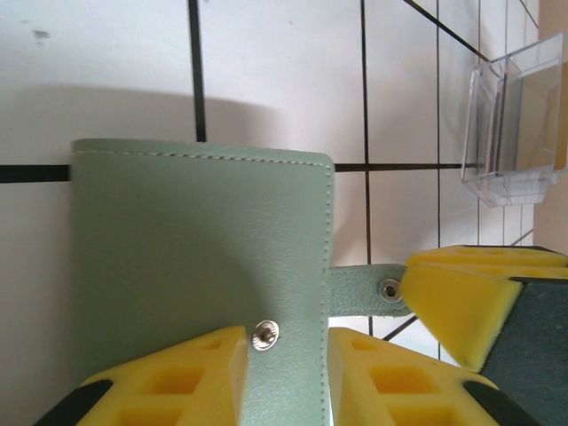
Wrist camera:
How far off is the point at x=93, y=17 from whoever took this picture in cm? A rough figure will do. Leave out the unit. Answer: 9
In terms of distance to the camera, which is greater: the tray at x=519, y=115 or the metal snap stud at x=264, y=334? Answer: tray
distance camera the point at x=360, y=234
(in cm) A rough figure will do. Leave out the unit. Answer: 18
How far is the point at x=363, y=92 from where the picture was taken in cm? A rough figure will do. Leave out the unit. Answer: 18
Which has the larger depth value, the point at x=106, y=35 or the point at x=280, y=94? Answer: point at x=280, y=94
